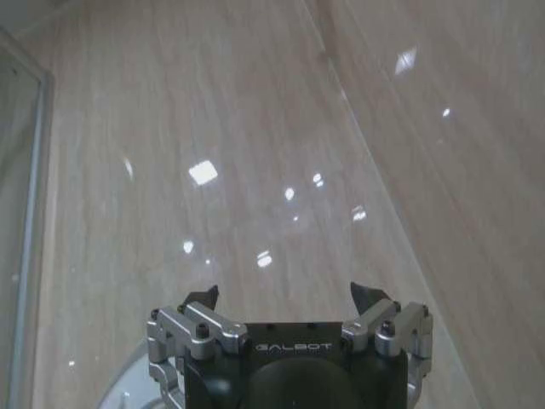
Along the viewing direction, how far away is the spot at pixel <500, 319>?
A. 37.5 centimetres B. 80.9 centimetres
-> A
Estimate the real-world distance between the spot at pixel <145, 289> and the spot at pixel <481, 66>.
A. 129.0 centimetres B. 81.1 centimetres
-> B
From the camera, how far is the spot at pixel <115, 112>?
A. 201.1 centimetres B. 103.9 centimetres
-> B
If I'm looking through this camera, how far away is the spot at pixel <481, 66>?
A. 28.6 centimetres B. 126.0 centimetres C. 264.2 centimetres D. 60.1 centimetres
-> A
Give the depth of the spot at pixel <228, 261> relative to the camera.
A. 24.9 centimetres B. 35.7 centimetres C. 73.4 centimetres D. 51.2 centimetres
-> C
How far is the spot at pixel <145, 289> from me, looking through this camera?
A. 259.3 centimetres B. 77.0 centimetres C. 41.9 centimetres D. 141.3 centimetres
-> B
Say the depth of the spot at pixel <31, 256>.
A. 89.0 centimetres B. 186.5 centimetres
-> A
